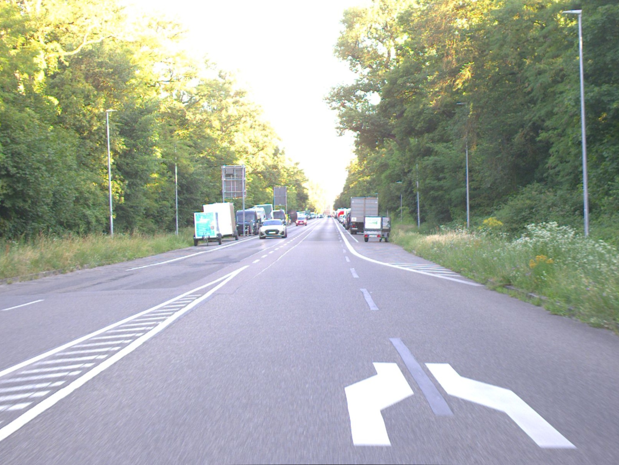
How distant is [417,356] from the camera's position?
15373mm

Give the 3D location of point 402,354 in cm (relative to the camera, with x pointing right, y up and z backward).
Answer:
(108, -141, -1542)

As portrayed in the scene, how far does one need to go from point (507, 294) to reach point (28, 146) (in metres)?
33.2

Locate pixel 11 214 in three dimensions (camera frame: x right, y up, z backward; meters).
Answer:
(-12.65, 0.74, -56.37)

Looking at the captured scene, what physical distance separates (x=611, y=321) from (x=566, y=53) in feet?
147

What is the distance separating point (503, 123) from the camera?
76.2 meters

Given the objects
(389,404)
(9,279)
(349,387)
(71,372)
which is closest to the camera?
(389,404)

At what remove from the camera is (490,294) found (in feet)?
94.3

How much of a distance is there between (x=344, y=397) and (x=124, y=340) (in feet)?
20.4

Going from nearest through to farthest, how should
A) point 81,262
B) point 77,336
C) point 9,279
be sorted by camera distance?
point 77,336 → point 9,279 → point 81,262

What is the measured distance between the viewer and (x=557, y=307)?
23.3m

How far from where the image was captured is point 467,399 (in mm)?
11669

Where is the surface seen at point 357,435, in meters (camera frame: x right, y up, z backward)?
(0.35, -1.46, -9.63)

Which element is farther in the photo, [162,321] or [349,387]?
[162,321]

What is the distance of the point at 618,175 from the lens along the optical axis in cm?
5320

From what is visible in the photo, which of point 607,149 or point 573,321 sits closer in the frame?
point 573,321

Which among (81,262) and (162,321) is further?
(81,262)

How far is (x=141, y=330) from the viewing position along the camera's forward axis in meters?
18.8

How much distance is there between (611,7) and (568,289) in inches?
1122

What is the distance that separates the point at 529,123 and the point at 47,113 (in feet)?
89.3

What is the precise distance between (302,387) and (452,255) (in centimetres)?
3331

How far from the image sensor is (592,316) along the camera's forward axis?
18.4 meters

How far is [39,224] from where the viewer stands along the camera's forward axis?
62163mm
